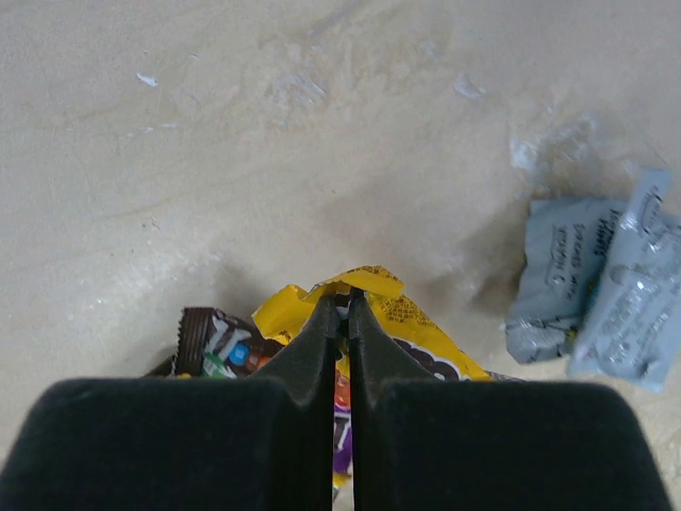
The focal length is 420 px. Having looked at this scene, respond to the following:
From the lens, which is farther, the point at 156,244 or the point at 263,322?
the point at 156,244

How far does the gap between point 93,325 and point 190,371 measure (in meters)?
0.07

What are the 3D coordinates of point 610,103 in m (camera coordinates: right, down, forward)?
(0.120, -0.072, 0.188)

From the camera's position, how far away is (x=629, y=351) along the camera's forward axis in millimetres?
205

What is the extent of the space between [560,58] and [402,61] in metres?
0.07

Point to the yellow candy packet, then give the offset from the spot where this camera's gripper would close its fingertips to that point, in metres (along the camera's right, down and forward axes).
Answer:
[426,331], offset (0.030, 0.010, 0.006)

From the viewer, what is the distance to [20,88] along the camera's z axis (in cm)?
17.3

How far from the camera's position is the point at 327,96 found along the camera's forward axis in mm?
181

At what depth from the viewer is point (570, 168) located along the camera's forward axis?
7.77 inches

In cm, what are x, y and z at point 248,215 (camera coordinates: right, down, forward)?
(-4.7, -2.1, 19.6)

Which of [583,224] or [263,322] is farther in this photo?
[583,224]

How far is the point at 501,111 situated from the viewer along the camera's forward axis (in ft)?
0.61

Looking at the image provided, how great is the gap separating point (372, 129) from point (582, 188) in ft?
0.35

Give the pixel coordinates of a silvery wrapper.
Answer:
(592, 280)

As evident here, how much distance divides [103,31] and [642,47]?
229mm

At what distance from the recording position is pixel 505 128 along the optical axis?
190 millimetres

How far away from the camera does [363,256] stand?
206 millimetres

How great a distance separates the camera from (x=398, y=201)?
0.20 meters
